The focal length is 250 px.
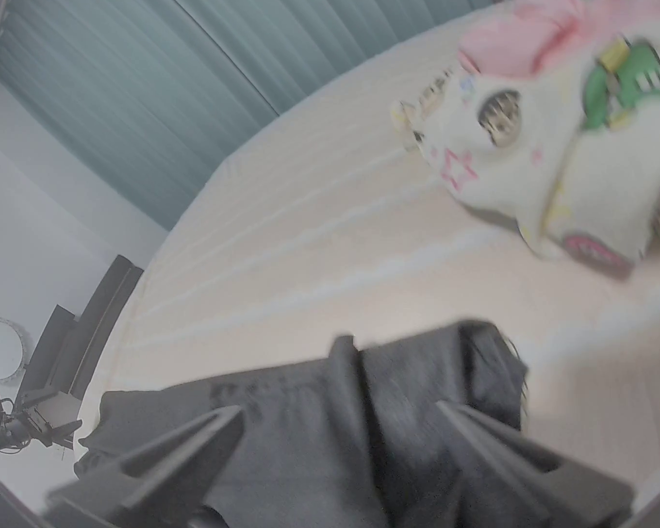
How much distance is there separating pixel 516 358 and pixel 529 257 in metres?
0.06

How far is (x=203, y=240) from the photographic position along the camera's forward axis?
0.50 metres

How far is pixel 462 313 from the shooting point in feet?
0.41

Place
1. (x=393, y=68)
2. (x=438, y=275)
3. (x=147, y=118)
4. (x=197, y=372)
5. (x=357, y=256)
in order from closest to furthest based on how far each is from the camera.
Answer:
1. (x=438, y=275)
2. (x=357, y=256)
3. (x=197, y=372)
4. (x=393, y=68)
5. (x=147, y=118)

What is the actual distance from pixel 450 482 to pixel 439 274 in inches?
4.33

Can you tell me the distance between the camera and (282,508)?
0.10 metres

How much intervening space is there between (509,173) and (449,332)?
80 mm

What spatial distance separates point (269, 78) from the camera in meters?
1.21

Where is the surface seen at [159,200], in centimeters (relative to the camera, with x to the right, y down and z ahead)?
(-156.8, -60.2, 203.0)

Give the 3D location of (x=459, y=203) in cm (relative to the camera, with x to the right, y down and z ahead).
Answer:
(9.3, -4.4, 16.7)

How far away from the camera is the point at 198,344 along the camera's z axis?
0.26 meters

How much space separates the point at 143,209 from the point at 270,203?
2507 mm

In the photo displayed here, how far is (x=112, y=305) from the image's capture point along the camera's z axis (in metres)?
1.61

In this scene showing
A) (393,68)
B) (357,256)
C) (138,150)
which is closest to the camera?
(357,256)

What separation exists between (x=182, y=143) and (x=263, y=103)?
72.1cm

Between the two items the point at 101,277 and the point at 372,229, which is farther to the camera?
the point at 101,277

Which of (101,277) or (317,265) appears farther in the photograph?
(101,277)

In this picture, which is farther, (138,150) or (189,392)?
(138,150)

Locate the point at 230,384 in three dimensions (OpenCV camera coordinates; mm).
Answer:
(-82, 97, 183)

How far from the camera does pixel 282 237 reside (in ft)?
0.95

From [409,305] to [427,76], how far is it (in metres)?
0.42

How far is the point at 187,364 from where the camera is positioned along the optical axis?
252 mm

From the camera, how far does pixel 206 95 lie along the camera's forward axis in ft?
4.26
